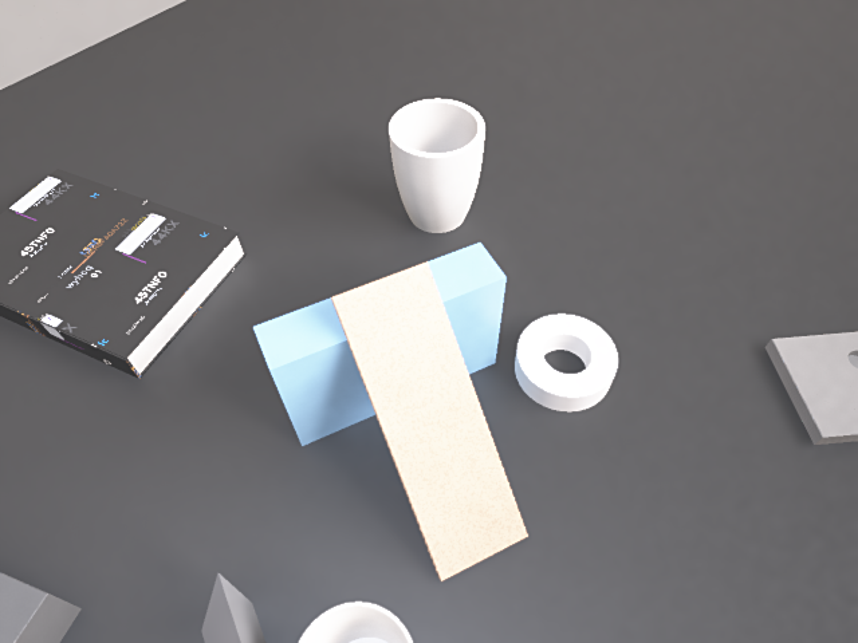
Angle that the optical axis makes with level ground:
53 degrees
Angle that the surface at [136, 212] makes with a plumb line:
90 degrees
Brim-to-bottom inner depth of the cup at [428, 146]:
8.2 centimeters
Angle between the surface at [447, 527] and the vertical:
50 degrees
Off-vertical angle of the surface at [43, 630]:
0 degrees
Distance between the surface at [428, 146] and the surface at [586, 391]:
23.4 centimeters
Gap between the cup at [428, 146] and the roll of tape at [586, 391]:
11.2 centimeters
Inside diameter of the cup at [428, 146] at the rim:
6.0 centimeters
